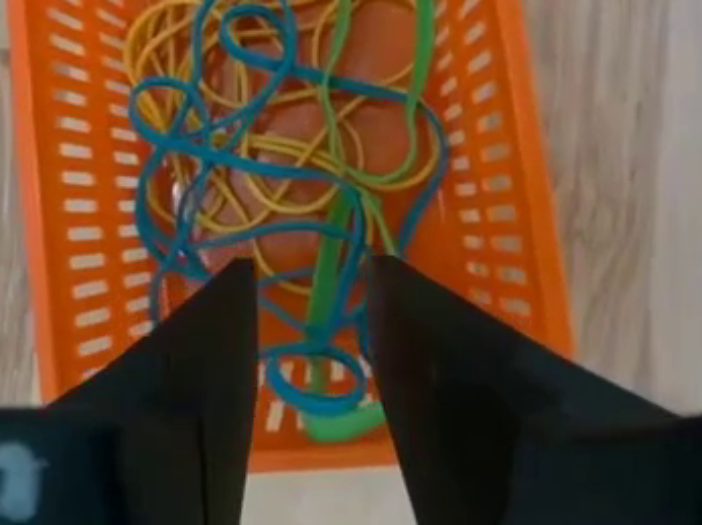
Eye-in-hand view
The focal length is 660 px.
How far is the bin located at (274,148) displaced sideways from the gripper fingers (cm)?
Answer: Left by 0.5 centimetres
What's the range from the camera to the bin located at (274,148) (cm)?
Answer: Approx. 19.2 centimetres
